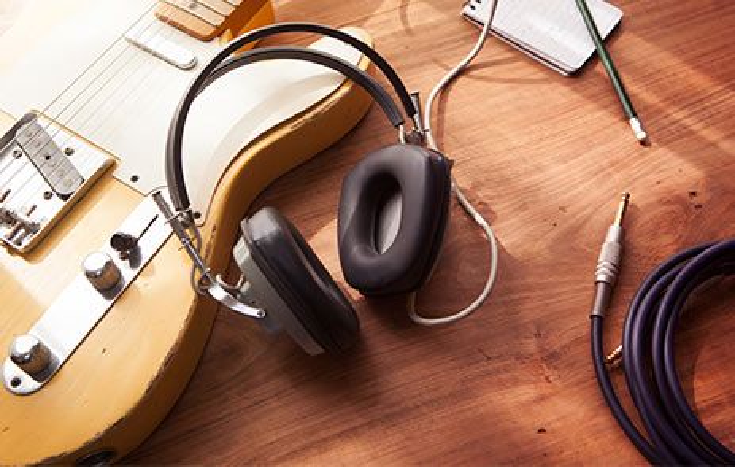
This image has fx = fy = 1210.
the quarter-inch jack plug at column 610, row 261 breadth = 1.4 centimetres
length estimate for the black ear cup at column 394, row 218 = 9.9 centimetres
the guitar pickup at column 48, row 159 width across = 2.1 centimetres
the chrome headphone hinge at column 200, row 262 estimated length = 10.2 centimetres
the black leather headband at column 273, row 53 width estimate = 14.2 centimetres
